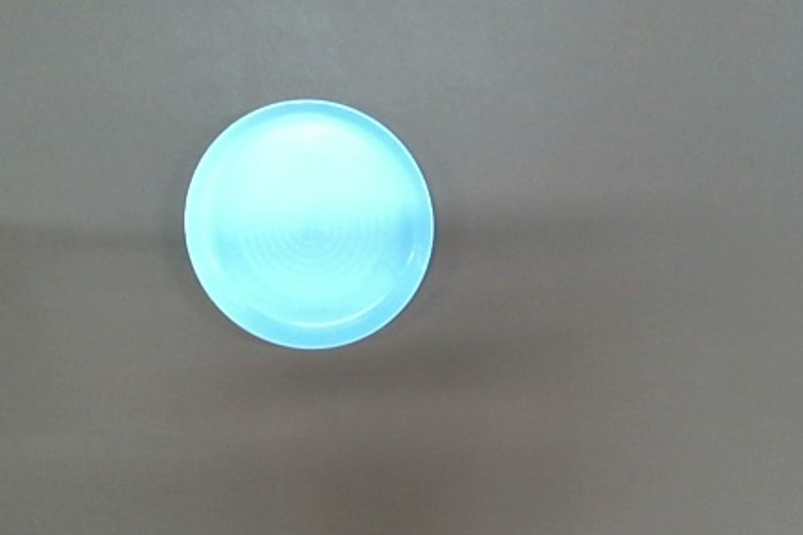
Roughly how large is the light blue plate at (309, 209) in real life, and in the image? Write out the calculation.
Real span ≈ 18.7 cm
Edges: (185, 224), (433, 224)
Span in pixels = 433 − 185 = 248 px
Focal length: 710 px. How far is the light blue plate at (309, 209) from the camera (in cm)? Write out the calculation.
Depth = focal length × real span ÷ span in pixels = 710 × 18.7 ÷ 248 = 53.5 cm
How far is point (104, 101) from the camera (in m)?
0.513
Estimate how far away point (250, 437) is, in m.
0.599
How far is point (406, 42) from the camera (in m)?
0.505
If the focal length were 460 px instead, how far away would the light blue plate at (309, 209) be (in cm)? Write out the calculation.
Depth = focal length × real span ÷ span in pixels = 460 × 18.7 ÷ 248 = 34.7 cm
